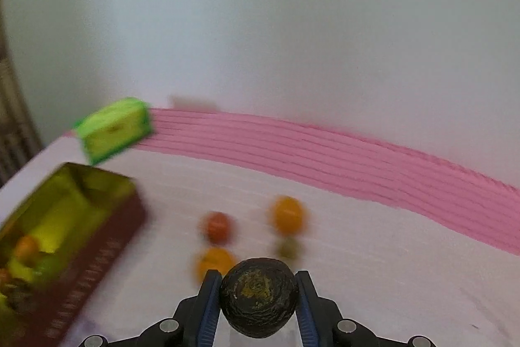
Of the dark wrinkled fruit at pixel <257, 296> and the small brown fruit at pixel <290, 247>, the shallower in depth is the dark wrinkled fruit.
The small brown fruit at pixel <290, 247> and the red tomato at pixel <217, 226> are 6.8 centimeters apart.
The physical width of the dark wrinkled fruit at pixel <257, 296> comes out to 3.6 centimeters.
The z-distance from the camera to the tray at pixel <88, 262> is 19.5 centimeters.
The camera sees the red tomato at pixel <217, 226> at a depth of 23.1 centimeters.
